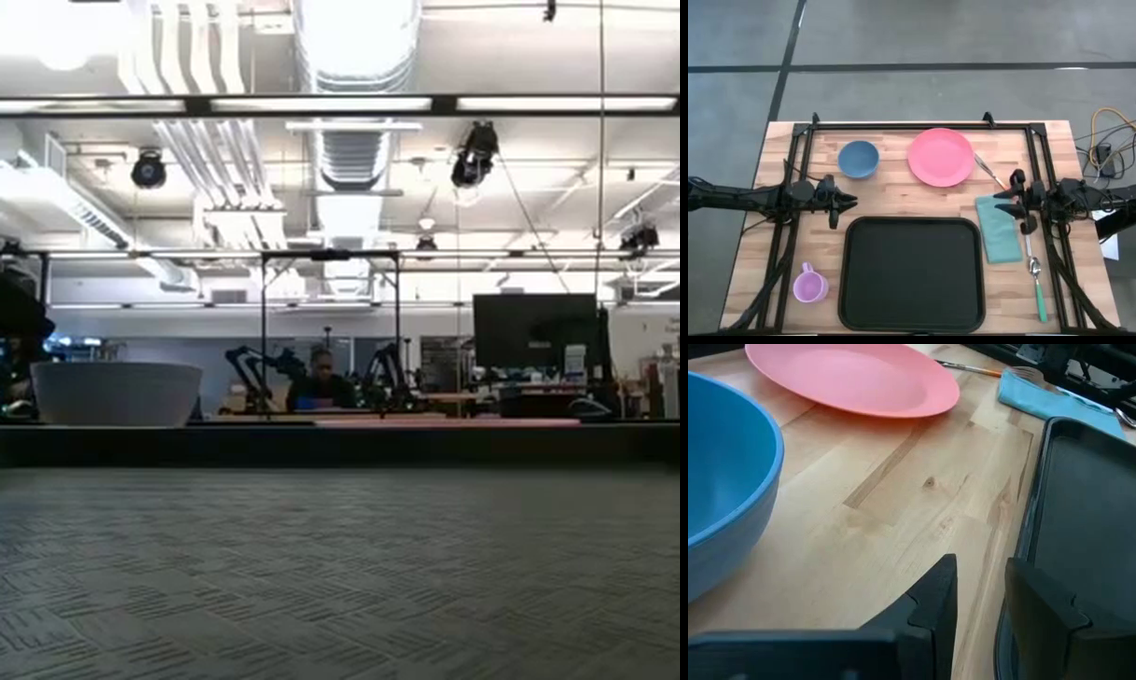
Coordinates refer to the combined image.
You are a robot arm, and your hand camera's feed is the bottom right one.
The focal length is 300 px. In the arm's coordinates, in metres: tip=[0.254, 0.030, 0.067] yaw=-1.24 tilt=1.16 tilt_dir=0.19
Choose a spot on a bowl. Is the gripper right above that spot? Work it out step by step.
Bowl: at (700, 484)
Spot straight below the gripper: (927, 658)
Offset right in the picture ≈ -0.154 m
Offset up in the picture ≈ 0.082 m
Picture right, in the arm's axes = (cos(yaw), sin(yaw)) = (cos(-1.24), sin(-1.24)) = (0.325, -0.946)
Picture up, in the arm's axes = (-sin(yaw), cos(yaw)) = (0.946, 0.325)
Move = offset right × picture right + offset up × picture up = -0.154 × (0.325, -0.946) + 0.082 × (0.946, 0.325) = (0.028, 0.172) m
New position = tip + move = (0.254, 0.030) + (0.028, 0.172) = (0.282, 0.202) m
Distance to move = √(0.028² + 0.172²) = 0.174 m
Lined up (within 0.02 m)? 0.174 ≥ 0.02, so no
